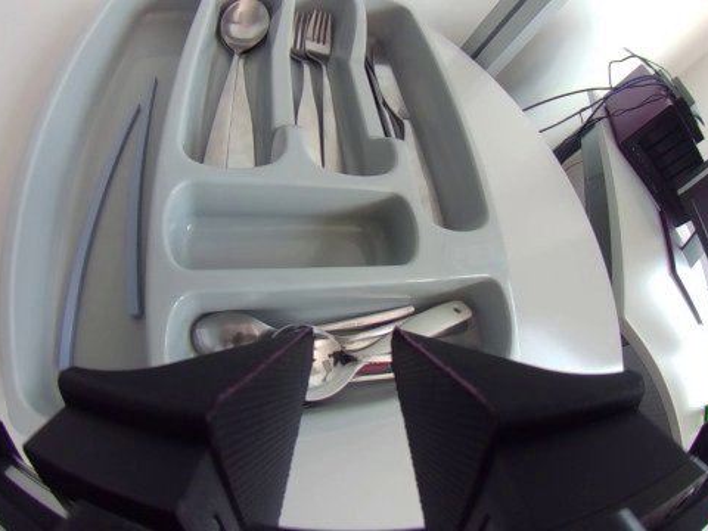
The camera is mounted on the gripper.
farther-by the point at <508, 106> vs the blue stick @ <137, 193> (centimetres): 21.3
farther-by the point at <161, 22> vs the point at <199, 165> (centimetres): 7.2
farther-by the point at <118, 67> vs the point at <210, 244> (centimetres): 2.4
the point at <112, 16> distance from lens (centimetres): 19.7
